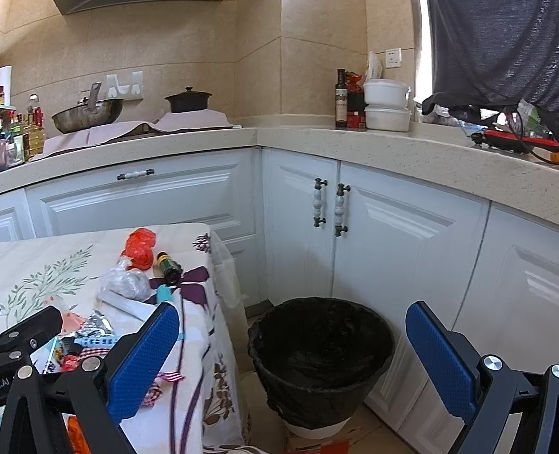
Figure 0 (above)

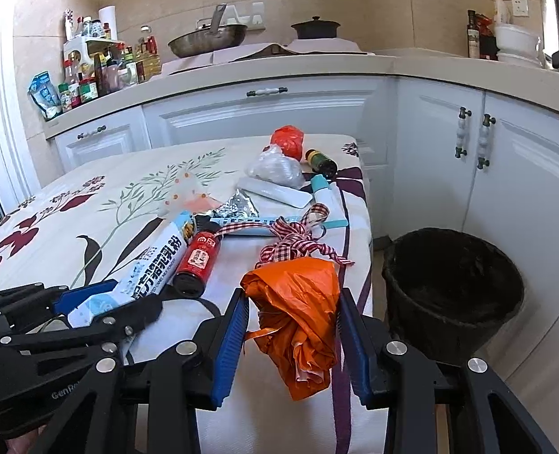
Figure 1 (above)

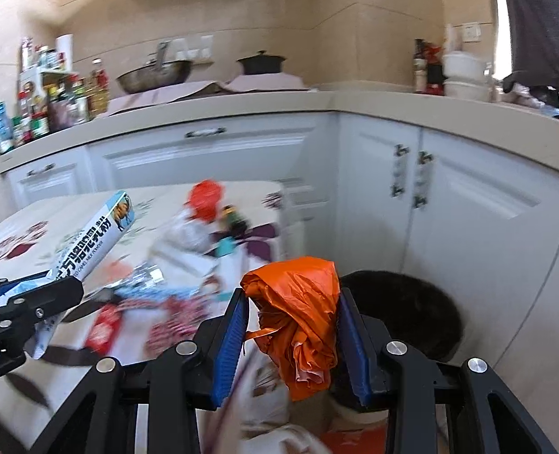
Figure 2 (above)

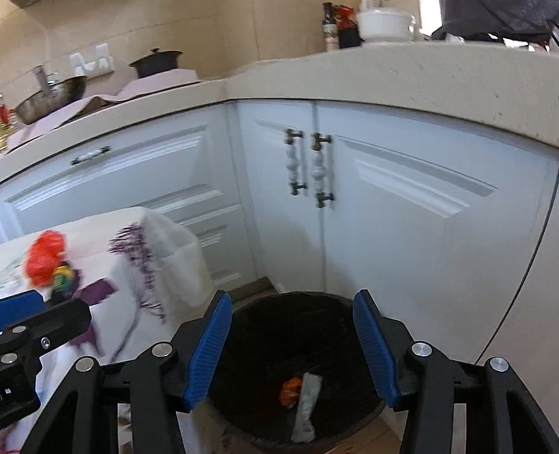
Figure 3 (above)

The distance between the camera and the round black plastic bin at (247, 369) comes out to 40.1 cm.
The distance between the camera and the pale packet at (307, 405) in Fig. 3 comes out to 37.1 cm.
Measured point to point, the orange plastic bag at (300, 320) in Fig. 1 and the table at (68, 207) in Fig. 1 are 45.8 cm apart.
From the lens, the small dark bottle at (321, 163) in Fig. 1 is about 31.4 cm away.
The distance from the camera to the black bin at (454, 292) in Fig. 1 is 50.1 cm.
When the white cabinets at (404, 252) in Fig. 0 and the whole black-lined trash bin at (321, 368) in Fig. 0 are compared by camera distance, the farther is the whole black-lined trash bin.
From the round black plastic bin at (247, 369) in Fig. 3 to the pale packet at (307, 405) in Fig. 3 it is 11.2 cm.
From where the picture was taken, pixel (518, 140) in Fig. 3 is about 14.2 cm away.
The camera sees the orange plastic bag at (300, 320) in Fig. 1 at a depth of 10.0 cm.
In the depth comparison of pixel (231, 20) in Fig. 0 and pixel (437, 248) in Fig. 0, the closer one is pixel (437, 248) in Fig. 0.
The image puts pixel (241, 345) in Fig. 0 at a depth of 68.1 cm.
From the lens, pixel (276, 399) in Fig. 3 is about 40.6 cm away.
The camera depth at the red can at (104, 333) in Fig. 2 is 16.9 cm.
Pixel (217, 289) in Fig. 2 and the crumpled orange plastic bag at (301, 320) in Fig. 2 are 15.1 cm apart.
